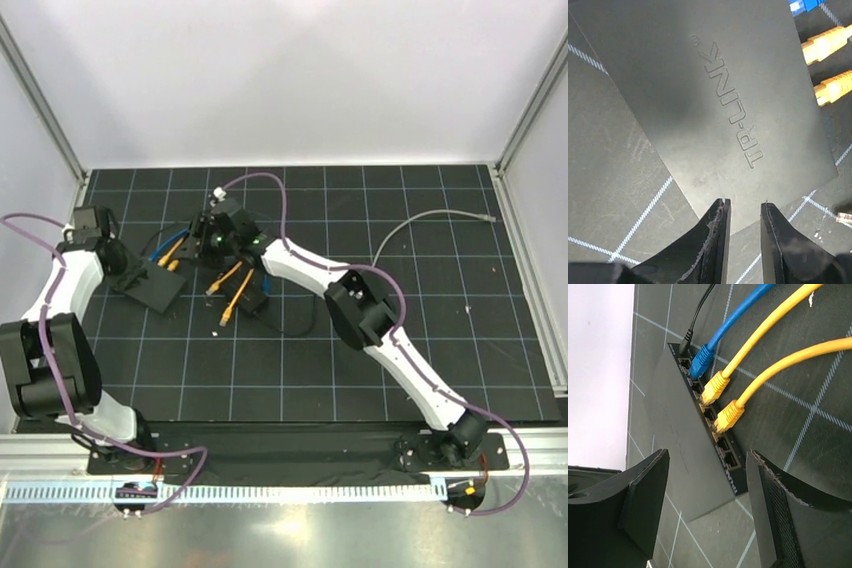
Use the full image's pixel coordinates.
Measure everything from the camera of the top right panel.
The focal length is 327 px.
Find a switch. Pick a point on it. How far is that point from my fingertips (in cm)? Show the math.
Where the fingertips would meet: pixel (744, 207), depth ~ 14.9 cm
Switch: pixel (709, 90), depth ~ 17.6 cm
Forward = object depth - fingertip depth = 17.6 - 14.9 = 2.7 cm
Right of the fingertips ~ -1.9 cm
Down from the fingertips ~ -5.9 cm
Total distance = sqrt(forward**2 + right**2 + down**2) = sqrt(2.7**2 + (-1.9)**2 + (-5.9)**2) = 6.8 cm
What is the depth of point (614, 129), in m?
0.194
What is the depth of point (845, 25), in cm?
21.2
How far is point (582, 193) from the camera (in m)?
0.204
